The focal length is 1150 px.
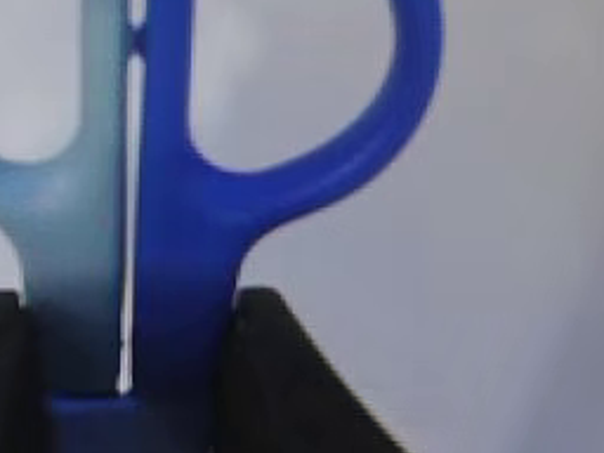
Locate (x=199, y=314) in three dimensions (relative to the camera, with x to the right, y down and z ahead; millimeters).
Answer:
(-10, 8, 112)

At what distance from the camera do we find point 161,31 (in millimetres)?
99

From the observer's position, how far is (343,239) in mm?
248

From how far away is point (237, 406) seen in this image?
0.103m

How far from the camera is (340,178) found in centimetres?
10.9

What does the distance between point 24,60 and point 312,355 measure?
0.552 feet

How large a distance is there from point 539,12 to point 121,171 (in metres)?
0.168

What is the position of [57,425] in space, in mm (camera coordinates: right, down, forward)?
(-24, 20, 116)

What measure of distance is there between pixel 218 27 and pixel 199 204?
0.153 meters

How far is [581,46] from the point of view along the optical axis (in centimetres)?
25.2

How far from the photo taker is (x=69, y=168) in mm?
103

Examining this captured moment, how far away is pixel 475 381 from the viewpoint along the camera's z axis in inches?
9.60

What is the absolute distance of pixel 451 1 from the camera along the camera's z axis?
25.3cm

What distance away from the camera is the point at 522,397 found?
0.243 m

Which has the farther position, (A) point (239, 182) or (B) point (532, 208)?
(B) point (532, 208)

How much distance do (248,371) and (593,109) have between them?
0.167 meters

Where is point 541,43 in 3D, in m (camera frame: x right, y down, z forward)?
(0.050, -0.039, 0.252)

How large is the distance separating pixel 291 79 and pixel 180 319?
14.6cm

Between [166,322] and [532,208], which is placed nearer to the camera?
[166,322]

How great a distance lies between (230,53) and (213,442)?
0.149 metres
